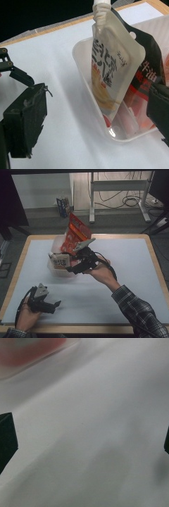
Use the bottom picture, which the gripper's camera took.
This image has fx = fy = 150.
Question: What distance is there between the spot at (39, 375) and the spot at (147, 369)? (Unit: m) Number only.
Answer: 0.116

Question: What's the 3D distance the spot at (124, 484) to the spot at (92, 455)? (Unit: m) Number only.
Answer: 0.032

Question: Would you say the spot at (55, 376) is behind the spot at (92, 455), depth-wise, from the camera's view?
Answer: yes

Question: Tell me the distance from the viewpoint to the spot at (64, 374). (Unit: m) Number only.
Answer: 0.163

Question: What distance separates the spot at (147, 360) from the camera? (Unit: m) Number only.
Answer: 0.173

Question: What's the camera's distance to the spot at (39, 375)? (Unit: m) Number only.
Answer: 0.163

